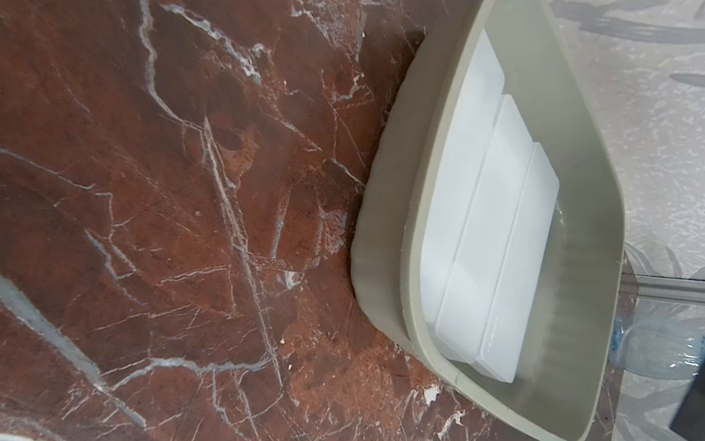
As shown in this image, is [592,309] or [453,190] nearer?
[453,190]

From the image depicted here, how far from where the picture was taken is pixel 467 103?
309mm

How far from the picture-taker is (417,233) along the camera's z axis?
20.8cm

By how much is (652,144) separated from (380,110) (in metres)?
0.494

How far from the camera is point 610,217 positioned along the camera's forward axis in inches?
19.06

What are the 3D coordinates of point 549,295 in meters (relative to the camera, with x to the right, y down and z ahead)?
(0.219, 0.081, 0.497)

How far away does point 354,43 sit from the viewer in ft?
0.866

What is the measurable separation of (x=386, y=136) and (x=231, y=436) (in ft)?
0.606

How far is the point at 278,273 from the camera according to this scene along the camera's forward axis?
22.1 centimetres

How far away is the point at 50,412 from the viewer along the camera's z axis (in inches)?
5.53

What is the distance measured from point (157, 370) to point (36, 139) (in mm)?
100

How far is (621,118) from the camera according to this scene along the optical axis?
1.916ft

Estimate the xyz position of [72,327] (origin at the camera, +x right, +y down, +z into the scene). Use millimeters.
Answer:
(-110, 39, 147)

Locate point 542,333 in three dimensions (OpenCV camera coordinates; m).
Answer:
(0.208, 0.119, 0.484)

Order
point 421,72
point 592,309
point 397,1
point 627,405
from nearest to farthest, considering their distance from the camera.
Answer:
point 421,72 < point 397,1 < point 592,309 < point 627,405

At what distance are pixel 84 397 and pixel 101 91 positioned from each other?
0.115 metres

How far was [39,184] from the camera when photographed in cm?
14.0

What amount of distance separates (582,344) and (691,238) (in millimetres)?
419

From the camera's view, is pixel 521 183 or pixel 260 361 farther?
pixel 521 183

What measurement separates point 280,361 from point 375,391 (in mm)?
89

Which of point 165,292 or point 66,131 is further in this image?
point 165,292

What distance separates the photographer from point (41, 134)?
140 mm

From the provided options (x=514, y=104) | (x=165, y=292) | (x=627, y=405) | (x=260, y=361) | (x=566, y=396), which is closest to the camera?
(x=165, y=292)
